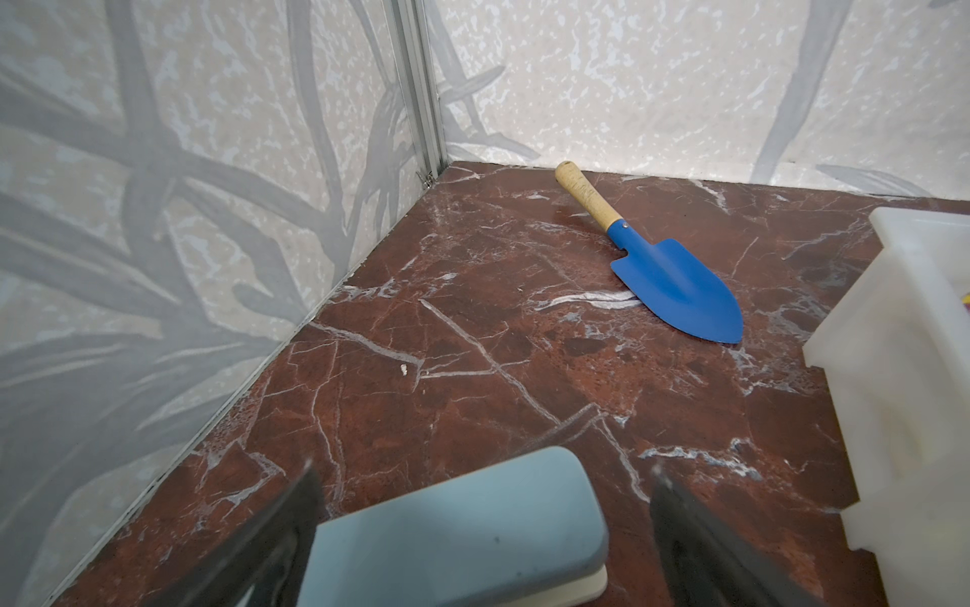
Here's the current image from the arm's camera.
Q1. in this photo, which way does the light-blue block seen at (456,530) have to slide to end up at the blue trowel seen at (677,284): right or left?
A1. right

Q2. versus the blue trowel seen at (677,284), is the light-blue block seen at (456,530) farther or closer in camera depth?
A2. closer

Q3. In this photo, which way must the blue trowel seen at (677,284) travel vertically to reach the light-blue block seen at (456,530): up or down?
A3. down

